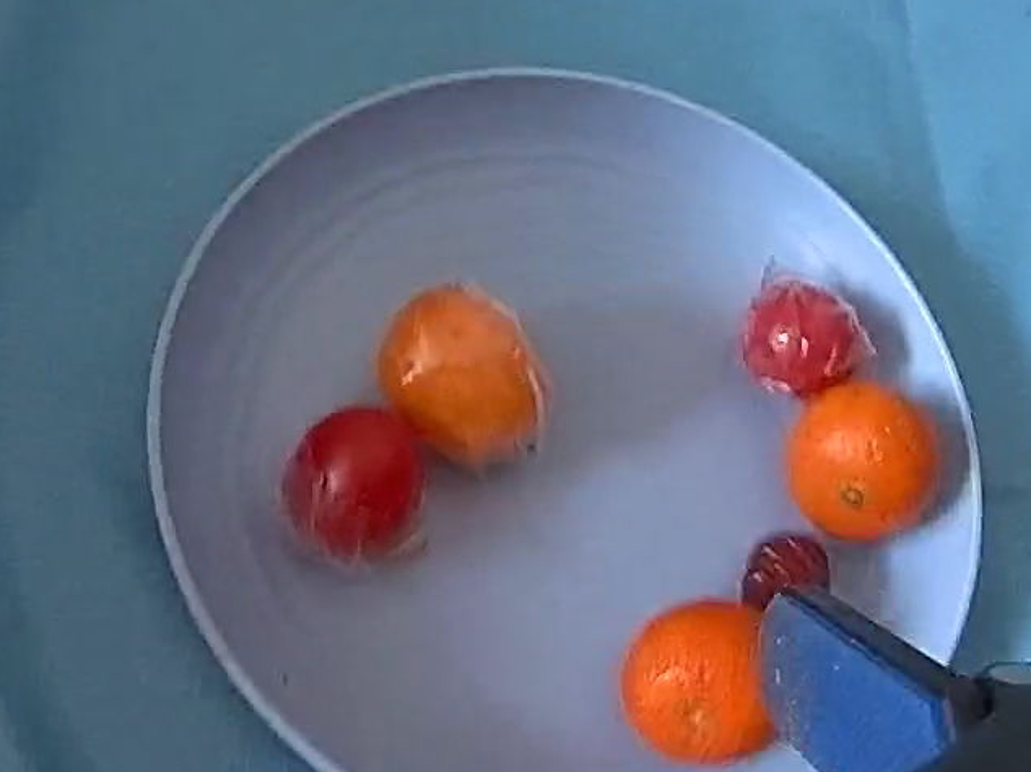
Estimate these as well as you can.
Within the frame, could more equal-width items be lined up side by side to the right of the red fruit at pixel [350, 481] than to its left? Answer in JSON. -> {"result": "yes"}
Is the red fruit at pixel [350, 481] the wrong answer to 'which is more to the left in this image, the red fruit at pixel [350, 481] or the small orange fruit at pixel [865, 460]?'
Answer in JSON. -> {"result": "no"}
